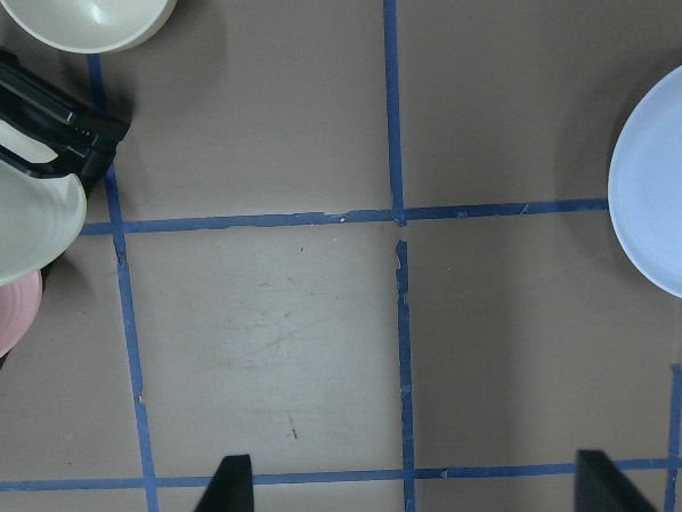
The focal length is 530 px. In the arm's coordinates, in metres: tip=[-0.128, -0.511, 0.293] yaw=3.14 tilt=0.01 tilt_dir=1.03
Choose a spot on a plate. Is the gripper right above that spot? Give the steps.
Plate: at (670, 162)
Going straight down, the gripper lands at: (387, 298)
Offset right in the image ≈ 0.232 m
Offset up in the image ≈ 0.109 m
Image right, in the arm's axes = (cos(yaw), sin(yaw)) = (cos(3.14), sin(3.14)) = (-1.000, 0.002)
Image up, in the arm's axes = (-sin(yaw), cos(yaw)) = (-0.002, -1.000)
Move = offset right × image right + offset up × image up = 0.232 × (-1.000, 0.002) + 0.109 × (-0.002, -1.000) = (-0.232, -0.109) m
New position = tip + move = (-0.128, -0.511) + (-0.232, -0.109) = (-0.360, -0.620) m
Length of the move = √((-0.232)² + (-0.109)²) = 0.256 m
Lined up (within 0.02 m)? 0.256 ≥ 0.02, so no
